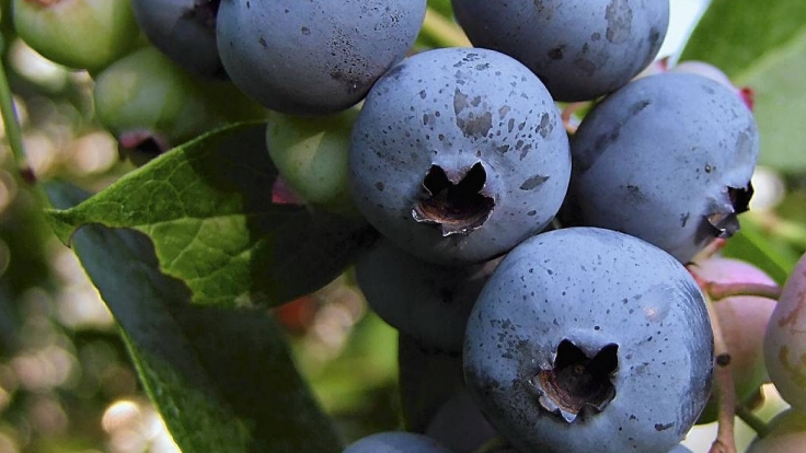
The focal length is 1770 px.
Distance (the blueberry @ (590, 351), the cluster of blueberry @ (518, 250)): 0.8cm
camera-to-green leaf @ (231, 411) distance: 13.0cm
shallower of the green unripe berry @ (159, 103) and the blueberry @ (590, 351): The blueberry
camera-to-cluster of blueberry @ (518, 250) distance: 11.2cm
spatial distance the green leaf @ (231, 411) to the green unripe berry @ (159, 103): 2.3cm
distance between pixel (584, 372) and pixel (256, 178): 3.1cm
